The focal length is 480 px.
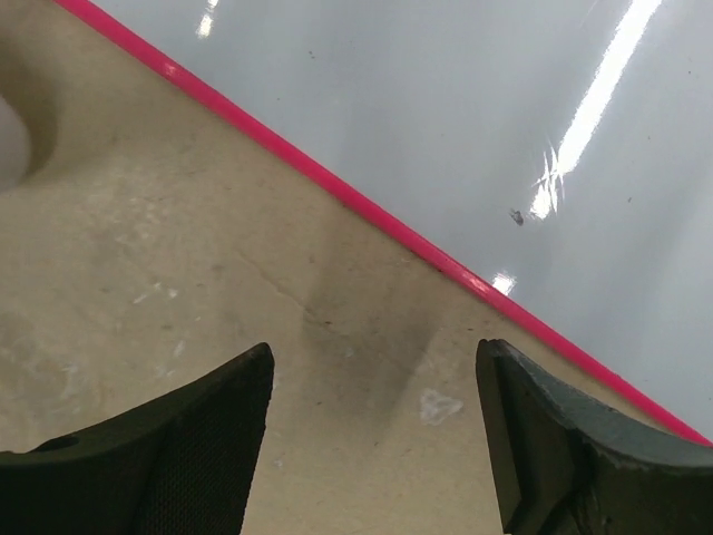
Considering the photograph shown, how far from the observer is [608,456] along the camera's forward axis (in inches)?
2.54

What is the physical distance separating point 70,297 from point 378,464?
0.417 feet

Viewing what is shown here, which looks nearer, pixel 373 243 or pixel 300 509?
pixel 373 243

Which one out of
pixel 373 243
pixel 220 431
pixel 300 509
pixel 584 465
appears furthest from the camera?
pixel 300 509

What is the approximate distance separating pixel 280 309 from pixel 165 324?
0.131 ft

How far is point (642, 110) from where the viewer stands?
15.3 cm

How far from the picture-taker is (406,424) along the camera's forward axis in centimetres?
18.7

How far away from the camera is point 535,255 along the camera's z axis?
16.6 cm

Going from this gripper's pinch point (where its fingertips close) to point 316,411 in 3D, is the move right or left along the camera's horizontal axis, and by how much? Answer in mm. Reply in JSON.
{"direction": "left", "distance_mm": 23}

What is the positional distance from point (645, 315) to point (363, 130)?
12.7 cm

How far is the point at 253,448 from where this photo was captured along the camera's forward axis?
0.433 feet

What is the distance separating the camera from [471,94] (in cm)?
15.2

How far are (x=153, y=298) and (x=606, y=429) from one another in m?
0.15

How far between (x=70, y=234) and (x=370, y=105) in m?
0.11

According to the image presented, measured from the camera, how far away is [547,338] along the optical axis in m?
0.17

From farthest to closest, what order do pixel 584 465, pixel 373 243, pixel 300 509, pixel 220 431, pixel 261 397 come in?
pixel 300 509
pixel 373 243
pixel 261 397
pixel 220 431
pixel 584 465

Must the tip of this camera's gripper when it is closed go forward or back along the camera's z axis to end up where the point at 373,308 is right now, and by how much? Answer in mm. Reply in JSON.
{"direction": "forward", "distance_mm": 26}

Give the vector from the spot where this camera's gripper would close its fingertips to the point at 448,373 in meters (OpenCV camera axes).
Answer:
(0.027, 0.015, 0.033)

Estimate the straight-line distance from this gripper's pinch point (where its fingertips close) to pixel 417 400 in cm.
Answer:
4.7

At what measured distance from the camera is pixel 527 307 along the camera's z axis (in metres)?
0.17

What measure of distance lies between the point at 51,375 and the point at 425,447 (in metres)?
0.14

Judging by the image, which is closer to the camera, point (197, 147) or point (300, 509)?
point (197, 147)

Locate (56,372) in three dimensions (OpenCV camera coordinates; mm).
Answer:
(-105, 37, 179)

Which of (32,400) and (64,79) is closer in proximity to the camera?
(64,79)

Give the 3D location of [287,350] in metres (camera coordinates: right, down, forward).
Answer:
(-0.024, 0.030, 0.178)

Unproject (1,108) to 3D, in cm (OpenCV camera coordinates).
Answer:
(-10.3, -4.6, 15.1)

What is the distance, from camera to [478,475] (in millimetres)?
194
